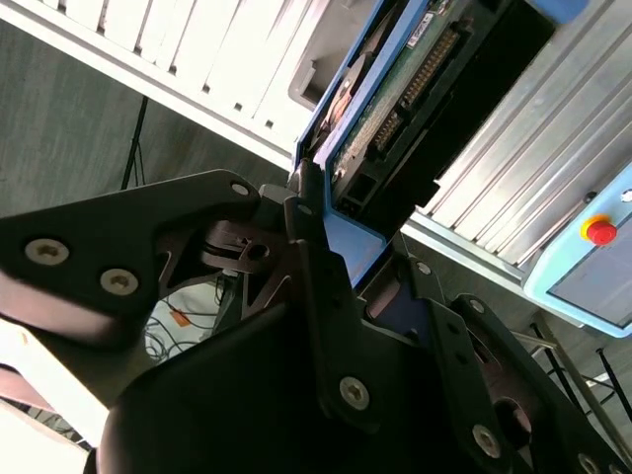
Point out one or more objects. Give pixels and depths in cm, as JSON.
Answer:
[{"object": "disk", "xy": [395, 110], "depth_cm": 12.1}]

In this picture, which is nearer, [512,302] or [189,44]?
[189,44]

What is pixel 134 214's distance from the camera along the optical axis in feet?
0.282

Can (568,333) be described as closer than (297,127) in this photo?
No

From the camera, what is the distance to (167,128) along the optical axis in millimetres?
1275

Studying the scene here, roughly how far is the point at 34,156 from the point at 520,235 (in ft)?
4.968

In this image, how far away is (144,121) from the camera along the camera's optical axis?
1.262 m

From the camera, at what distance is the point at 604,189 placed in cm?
45.5

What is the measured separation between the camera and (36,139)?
130.6 cm

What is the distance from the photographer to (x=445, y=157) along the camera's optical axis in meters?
0.123

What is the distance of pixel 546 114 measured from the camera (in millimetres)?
444

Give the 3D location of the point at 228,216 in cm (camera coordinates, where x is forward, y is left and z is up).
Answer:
(10.5, 2.3, 0.5)

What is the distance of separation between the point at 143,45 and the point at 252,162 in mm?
917

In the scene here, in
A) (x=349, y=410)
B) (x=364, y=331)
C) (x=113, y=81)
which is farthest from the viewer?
(x=113, y=81)

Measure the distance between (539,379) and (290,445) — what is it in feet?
0.254

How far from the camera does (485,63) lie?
10.9cm

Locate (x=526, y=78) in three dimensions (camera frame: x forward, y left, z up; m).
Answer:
(0.424, -0.232, 0.170)

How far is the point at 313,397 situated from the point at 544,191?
523mm
